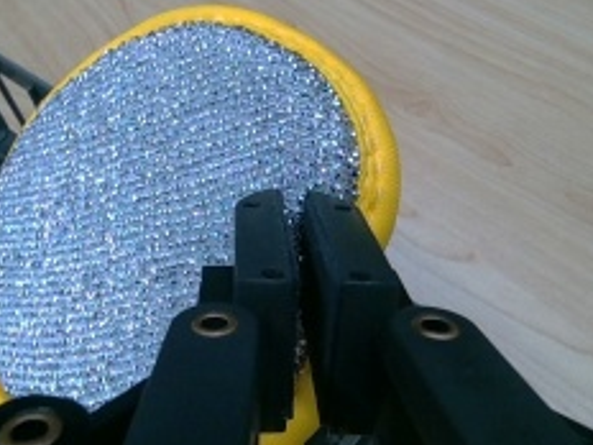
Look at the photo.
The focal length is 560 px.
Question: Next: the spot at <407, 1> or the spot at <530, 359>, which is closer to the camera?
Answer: the spot at <530, 359>

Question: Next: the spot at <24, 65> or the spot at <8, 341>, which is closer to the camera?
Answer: the spot at <8, 341>

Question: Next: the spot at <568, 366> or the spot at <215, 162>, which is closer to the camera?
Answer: the spot at <215, 162>

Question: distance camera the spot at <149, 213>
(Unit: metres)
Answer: 0.129 metres

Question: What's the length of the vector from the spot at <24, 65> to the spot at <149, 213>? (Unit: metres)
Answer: 0.284 metres

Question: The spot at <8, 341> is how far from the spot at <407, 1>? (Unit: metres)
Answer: 0.331 metres

